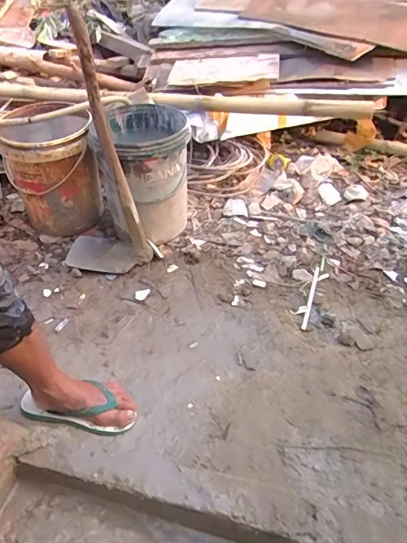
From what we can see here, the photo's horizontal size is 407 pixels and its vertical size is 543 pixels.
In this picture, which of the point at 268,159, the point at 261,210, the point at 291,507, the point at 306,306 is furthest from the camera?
the point at 268,159

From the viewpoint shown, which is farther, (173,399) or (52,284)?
(52,284)

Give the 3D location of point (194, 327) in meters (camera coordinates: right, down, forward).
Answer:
(-0.026, 0.155, 1.184)

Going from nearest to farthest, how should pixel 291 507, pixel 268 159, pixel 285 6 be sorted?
pixel 291 507, pixel 268 159, pixel 285 6

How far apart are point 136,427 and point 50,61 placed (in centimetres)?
208.7

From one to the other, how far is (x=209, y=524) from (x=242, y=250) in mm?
858

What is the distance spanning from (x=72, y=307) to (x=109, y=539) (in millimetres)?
654

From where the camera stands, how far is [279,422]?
0.971 metres

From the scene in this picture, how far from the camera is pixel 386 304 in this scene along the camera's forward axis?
1.275 m

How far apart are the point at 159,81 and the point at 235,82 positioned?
15.20 inches

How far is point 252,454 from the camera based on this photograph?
0.908m

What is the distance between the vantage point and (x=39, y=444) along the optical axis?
2.572 ft

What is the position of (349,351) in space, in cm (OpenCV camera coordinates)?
(38.3, 21.1, 113.8)

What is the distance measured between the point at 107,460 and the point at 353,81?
168.8cm

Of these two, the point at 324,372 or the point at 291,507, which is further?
the point at 324,372

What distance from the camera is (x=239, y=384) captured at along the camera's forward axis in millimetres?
1041

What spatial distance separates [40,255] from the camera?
138.0 cm

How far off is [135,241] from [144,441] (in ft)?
1.995

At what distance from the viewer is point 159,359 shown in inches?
43.20

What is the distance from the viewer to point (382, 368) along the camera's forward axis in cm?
110.3

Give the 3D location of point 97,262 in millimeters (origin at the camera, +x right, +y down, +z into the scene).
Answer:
(-338, -28, 1337)

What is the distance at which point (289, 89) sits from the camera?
1780 mm

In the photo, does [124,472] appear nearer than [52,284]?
Yes
